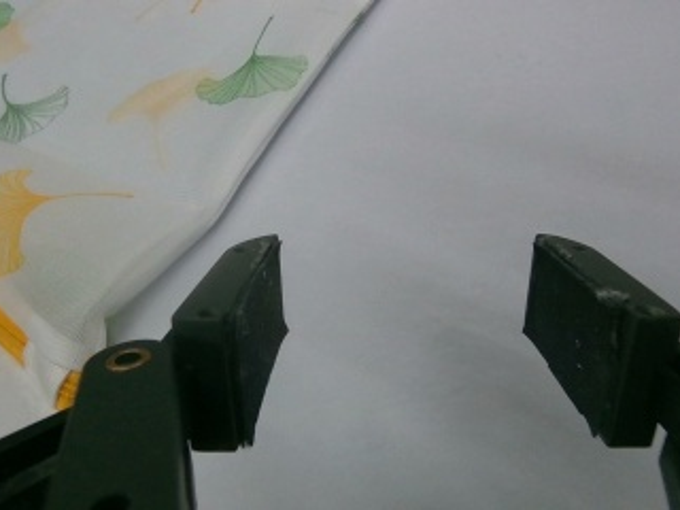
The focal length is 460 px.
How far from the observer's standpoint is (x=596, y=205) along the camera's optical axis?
0.466ft

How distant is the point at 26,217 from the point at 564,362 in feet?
0.69

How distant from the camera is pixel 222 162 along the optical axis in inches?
7.74

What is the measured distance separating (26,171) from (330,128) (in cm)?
14.2

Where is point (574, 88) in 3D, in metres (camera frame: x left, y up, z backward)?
(-0.088, 0.063, -0.166)

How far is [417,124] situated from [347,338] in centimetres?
8.9

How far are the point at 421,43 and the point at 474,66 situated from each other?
0.095 feet

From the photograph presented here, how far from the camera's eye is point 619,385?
2.72 inches

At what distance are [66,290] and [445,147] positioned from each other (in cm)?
14.9

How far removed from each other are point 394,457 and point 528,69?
0.15m

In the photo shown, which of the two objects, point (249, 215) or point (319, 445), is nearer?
point (319, 445)

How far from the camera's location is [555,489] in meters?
0.11

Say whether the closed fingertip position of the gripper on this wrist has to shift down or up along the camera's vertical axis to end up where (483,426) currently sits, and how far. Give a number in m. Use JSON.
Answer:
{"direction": "down", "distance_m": 0.040}

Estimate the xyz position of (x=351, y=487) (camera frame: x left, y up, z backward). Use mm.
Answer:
(-3, -63, -125)

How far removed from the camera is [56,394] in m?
0.16

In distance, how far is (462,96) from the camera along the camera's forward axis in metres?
0.18

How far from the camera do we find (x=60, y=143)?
0.23 meters

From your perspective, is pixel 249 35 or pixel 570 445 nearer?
pixel 570 445

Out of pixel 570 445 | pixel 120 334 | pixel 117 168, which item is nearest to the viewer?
pixel 570 445

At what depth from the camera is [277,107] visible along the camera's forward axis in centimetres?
20.4

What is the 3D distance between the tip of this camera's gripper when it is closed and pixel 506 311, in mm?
40

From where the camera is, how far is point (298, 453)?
5.24 inches

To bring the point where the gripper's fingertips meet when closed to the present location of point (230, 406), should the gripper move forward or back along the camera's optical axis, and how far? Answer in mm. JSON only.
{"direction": "back", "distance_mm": 39}

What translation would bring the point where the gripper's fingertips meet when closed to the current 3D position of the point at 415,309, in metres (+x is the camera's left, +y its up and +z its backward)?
(-0.005, -0.011, -0.032)

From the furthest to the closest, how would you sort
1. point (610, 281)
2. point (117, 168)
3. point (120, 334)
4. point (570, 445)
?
point (117, 168), point (120, 334), point (570, 445), point (610, 281)

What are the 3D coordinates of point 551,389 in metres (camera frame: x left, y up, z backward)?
(-0.058, -0.037, -0.122)

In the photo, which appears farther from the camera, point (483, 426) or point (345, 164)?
point (345, 164)
